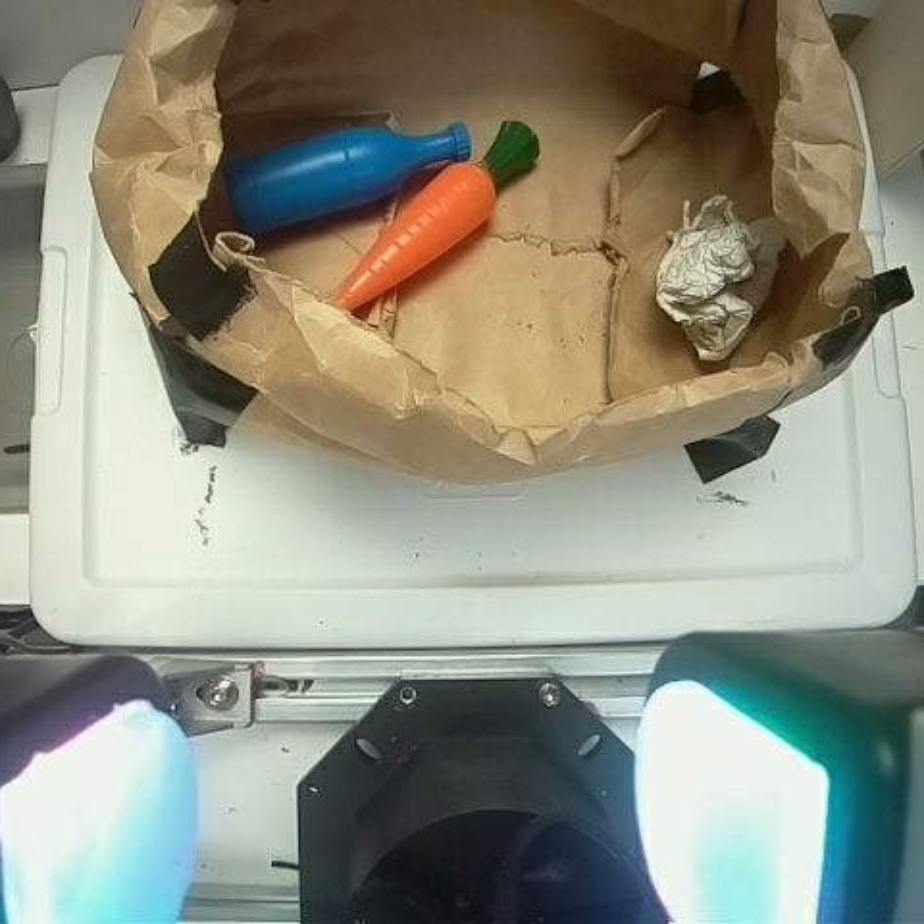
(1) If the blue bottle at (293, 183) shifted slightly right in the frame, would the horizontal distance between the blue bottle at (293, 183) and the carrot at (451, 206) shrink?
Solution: Yes.
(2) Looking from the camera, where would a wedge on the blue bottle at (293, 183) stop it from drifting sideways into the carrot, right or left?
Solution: Right.
